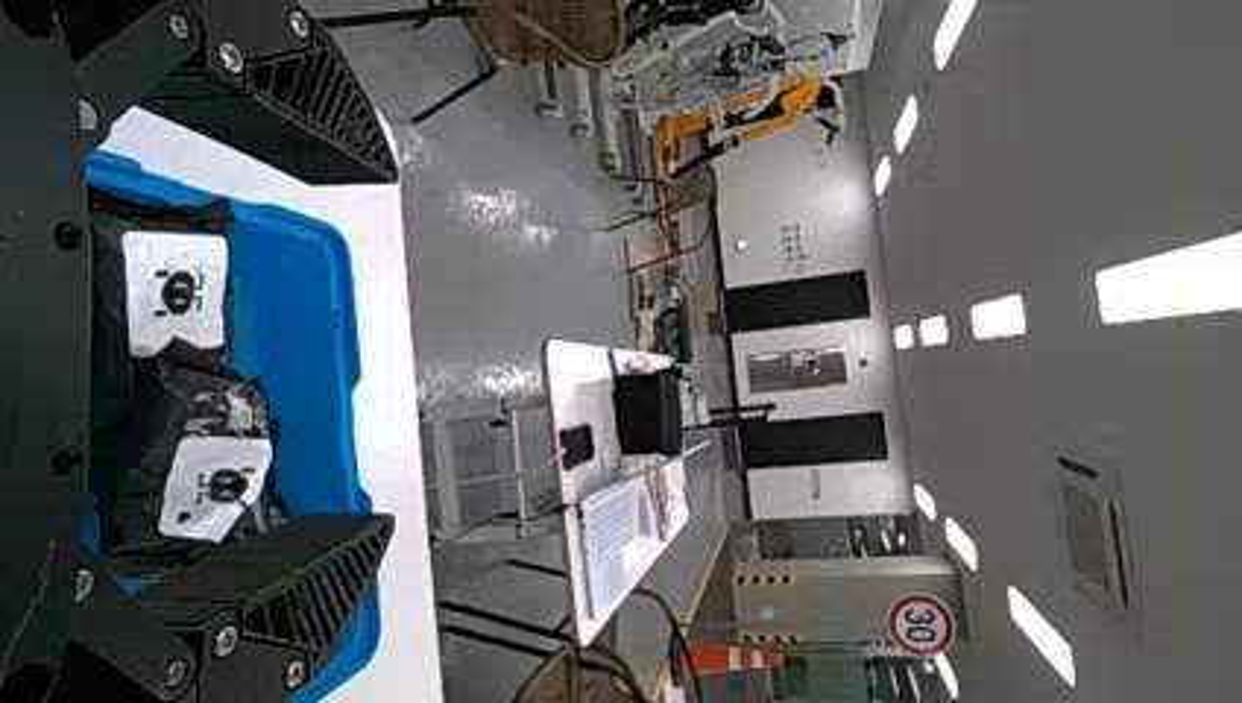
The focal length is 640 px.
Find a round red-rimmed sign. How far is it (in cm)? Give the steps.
Pixel: (921, 616)
Opposite edges: (889, 623), (956, 623)
Apparent span = 956 - 889 = 67 px
Actual span: about 45.1 cm
Distance from the camera = focal length * actual span / apparent span = 640 * 45.1 / 67 = 430.8 cm
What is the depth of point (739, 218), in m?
7.66
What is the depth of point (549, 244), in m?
3.31
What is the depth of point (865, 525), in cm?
767.9
